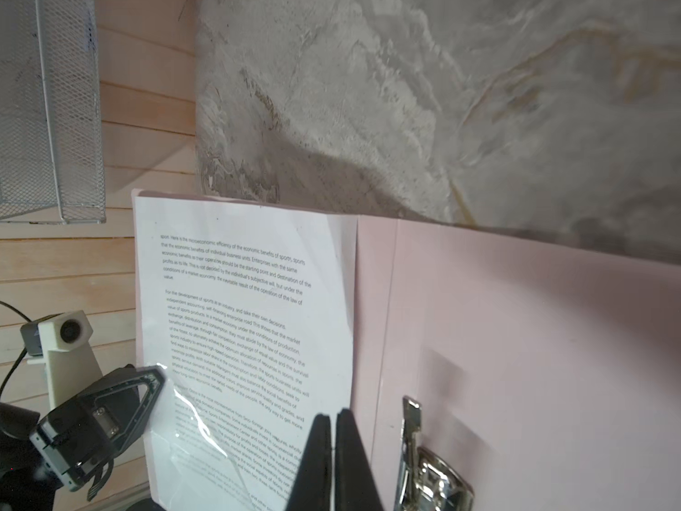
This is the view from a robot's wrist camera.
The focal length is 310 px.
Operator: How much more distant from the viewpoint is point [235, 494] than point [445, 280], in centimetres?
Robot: 11.4 cm
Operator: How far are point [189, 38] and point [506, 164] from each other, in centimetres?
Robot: 60.7 cm
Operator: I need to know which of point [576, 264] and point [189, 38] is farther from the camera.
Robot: point [189, 38]
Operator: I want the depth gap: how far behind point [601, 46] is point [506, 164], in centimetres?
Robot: 2.3 cm
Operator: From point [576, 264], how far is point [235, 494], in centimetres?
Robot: 29.2 cm
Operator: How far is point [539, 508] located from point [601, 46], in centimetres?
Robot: 14.6 cm
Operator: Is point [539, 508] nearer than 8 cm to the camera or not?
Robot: no
